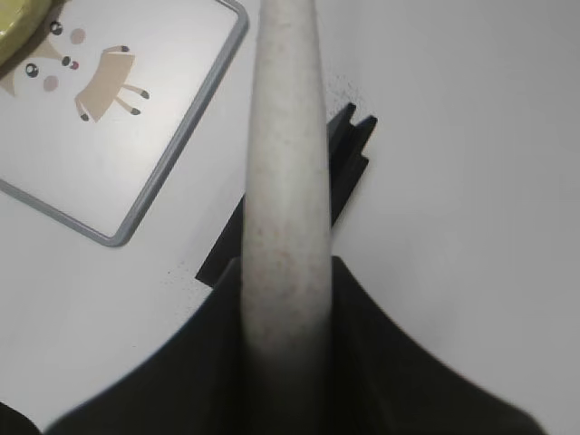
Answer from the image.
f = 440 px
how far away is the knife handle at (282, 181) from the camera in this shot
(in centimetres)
7.4 centimetres
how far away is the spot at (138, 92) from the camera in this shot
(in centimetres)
35.6 centimetres
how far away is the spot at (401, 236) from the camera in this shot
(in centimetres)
38.1 centimetres
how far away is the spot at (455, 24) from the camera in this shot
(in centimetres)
37.8 centimetres
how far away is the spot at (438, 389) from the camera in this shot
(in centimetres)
6.5 centimetres
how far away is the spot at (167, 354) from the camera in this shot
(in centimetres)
7.5 centimetres
